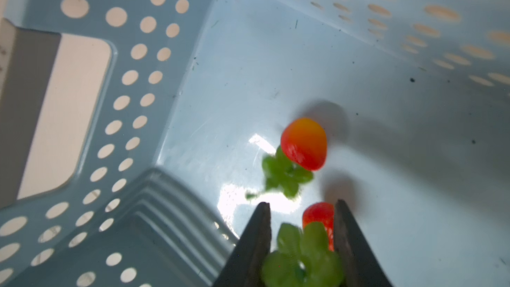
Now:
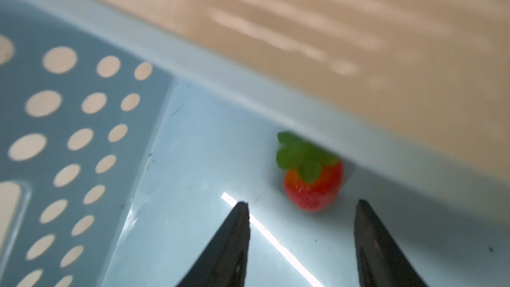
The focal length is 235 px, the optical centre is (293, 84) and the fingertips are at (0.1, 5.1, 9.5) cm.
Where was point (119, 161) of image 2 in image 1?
[172, 56]
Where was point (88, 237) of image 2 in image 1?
[150, 112]
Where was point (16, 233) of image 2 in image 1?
[107, 84]
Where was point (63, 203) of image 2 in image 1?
[135, 74]
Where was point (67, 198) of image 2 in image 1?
[138, 71]
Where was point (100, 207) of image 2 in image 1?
[158, 89]
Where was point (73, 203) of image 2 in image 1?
[142, 77]
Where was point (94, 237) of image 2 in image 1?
[153, 114]
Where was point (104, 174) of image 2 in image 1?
[162, 63]
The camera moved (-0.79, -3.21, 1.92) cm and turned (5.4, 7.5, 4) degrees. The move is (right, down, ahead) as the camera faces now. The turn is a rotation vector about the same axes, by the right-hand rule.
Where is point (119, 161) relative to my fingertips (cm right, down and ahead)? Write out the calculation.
Match in image 1: (172, 56)
Lens distortion: small, but non-square pixels can throw off triangulation
Depth by eye ≈ 11.3 cm
Right of the camera ≈ -8.4 cm
Down from the camera ≈ 3.5 cm
Offset = (right, down, depth) − fingertips = (-8.4, 3.5, 11.3) − (0.1, 5.1, 9.5) = (-8.5, -1.6, 1.8) cm
Between the fingers? no
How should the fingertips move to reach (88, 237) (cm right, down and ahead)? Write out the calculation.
Match in image 1: (150, 112)
Lens distortion: small, but non-square pixels can throw off triangulation
Depth by eye ≈ 11.2 cm
Right of the camera ≈ -9.8 cm
Down from the camera ≈ 6.8 cm
Offset = (right, down, depth) − fingertips = (-9.8, 6.8, 11.2) − (0.1, 5.1, 9.5) = (-9.9, 1.7, 1.7) cm
Between the fingers? no
